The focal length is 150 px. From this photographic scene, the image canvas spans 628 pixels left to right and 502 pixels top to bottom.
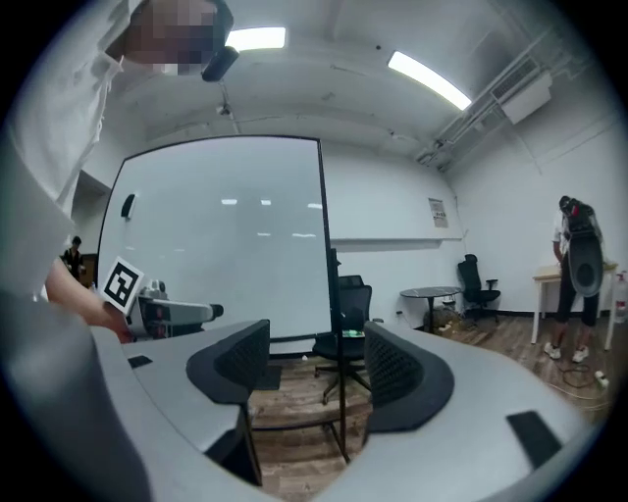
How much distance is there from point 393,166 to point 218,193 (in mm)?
2737

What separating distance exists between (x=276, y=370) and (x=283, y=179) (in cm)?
185.9

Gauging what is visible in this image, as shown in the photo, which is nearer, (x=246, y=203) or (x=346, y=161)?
(x=246, y=203)

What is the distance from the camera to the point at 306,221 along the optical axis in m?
0.569

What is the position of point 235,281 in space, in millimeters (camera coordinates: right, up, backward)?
(-280, -115, -480)

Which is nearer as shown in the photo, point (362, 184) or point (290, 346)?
point (290, 346)

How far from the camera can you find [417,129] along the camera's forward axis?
73.27 inches

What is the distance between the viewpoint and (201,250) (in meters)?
0.471

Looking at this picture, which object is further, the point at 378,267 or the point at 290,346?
the point at 378,267

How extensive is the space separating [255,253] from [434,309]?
102.09 inches

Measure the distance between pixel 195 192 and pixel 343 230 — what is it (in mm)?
1613

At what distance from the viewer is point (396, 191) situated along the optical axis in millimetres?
2111

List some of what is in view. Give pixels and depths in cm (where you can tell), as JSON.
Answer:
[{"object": "whiteboard", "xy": [225, 236], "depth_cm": 49.8}, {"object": "standing person", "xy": [565, 302]}, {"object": "round table", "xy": [433, 293], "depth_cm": 143.2}, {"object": "office chair", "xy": [344, 315]}]

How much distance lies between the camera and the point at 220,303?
1.490 feet

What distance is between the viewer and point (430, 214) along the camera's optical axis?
2.162 m

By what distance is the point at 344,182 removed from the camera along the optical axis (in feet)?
6.518

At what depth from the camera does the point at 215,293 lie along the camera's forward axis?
456 mm

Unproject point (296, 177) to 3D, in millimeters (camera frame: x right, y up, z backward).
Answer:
(-79, 305, -593)
